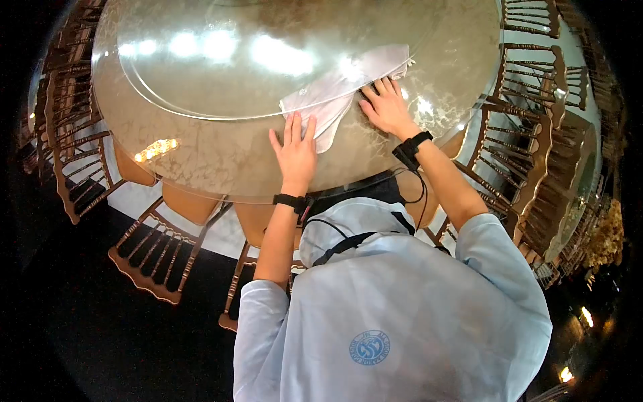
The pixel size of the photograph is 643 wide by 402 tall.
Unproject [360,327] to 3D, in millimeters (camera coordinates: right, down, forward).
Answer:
(45, 164, 210)

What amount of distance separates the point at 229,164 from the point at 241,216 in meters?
0.436

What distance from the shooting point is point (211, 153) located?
0.477 m

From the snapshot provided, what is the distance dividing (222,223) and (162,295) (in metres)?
0.846

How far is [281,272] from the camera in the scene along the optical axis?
13.33 inches

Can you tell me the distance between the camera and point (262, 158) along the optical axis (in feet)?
1.641

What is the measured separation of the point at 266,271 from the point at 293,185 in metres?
0.181

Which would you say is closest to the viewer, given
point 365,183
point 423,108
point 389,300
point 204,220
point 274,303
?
point 389,300

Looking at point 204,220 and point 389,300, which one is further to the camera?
point 204,220

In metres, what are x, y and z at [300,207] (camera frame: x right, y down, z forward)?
(-0.049, 0.030, 0.428)

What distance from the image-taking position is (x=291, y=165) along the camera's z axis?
16.87 inches

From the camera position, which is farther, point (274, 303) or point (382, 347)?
point (274, 303)

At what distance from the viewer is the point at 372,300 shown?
238 millimetres

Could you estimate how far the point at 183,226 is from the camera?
1.146 meters

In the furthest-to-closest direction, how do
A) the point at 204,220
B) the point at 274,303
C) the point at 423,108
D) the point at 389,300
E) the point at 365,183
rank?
the point at 204,220
the point at 365,183
the point at 423,108
the point at 274,303
the point at 389,300

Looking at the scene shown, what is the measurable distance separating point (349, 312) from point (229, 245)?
137.9cm

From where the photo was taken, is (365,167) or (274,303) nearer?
(274,303)

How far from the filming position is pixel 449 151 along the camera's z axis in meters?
0.835

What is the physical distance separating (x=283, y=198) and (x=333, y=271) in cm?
18.5

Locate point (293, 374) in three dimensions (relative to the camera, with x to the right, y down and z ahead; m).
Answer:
(-0.035, 0.204, 0.162)

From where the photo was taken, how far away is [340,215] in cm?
50.1

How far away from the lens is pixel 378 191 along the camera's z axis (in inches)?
23.29

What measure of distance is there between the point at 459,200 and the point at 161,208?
165.7 centimetres
